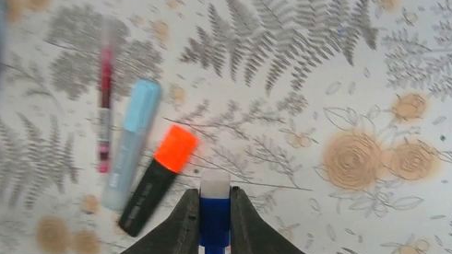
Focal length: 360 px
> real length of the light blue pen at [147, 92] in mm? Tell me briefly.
About 119 millimetres, I think.
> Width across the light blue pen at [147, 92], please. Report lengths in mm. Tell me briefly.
Just about 20 millimetres.
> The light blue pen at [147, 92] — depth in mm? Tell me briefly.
304 millimetres from the camera.
